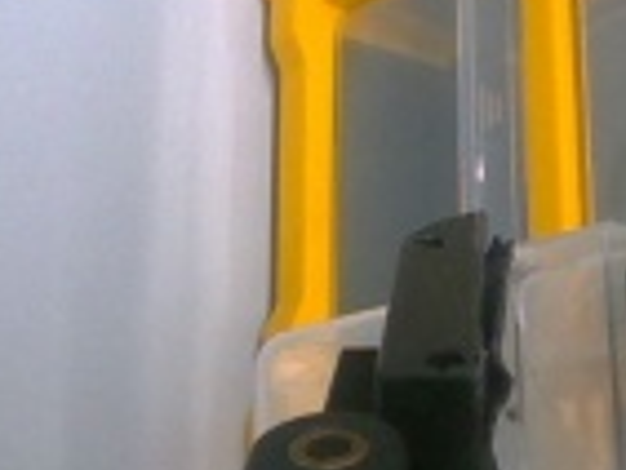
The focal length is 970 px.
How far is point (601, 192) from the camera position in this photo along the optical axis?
21.8cm

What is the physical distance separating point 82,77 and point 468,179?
11.7 cm

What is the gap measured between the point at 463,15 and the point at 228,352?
4.83 inches

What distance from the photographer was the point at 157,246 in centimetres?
29.1

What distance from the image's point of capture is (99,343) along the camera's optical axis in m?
0.275

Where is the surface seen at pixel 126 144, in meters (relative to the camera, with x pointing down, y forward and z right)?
(-0.026, 0.291, -0.052)

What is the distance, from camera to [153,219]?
292 millimetres

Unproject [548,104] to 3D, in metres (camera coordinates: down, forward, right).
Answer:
(-0.032, 0.228, 0.057)

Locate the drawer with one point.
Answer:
[579, 387]

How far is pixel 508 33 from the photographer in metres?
0.242

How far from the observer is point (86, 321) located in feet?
0.898

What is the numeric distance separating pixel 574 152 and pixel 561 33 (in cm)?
3.1

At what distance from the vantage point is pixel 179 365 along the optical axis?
0.288m

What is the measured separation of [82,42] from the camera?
28.8cm

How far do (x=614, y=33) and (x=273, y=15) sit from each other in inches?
5.08
